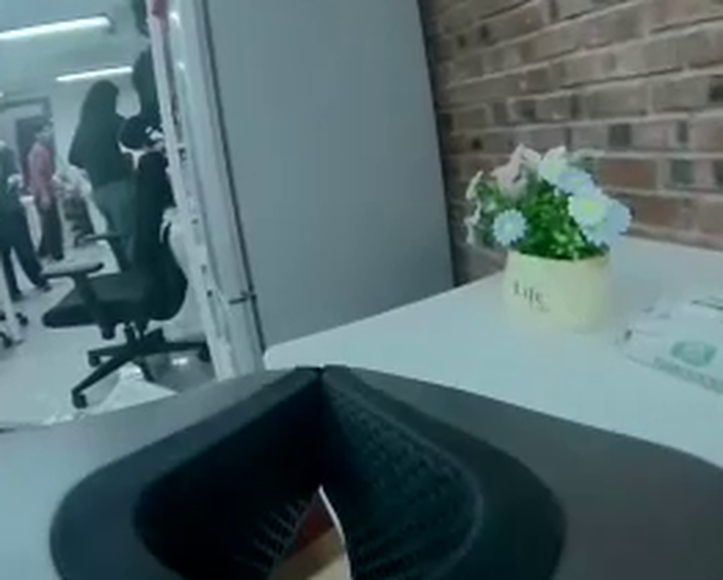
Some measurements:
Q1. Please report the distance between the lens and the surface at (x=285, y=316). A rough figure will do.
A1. That's 89 centimeters.

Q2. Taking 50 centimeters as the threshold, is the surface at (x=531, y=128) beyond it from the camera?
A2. Yes.

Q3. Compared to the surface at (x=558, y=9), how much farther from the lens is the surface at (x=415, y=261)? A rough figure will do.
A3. The surface at (x=415, y=261) is farther by 41 centimeters.

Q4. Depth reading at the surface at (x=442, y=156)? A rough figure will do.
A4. It's roughly 103 centimeters from the lens.

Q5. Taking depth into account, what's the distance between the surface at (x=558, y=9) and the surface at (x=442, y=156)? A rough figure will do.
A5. It's about 49 centimeters.

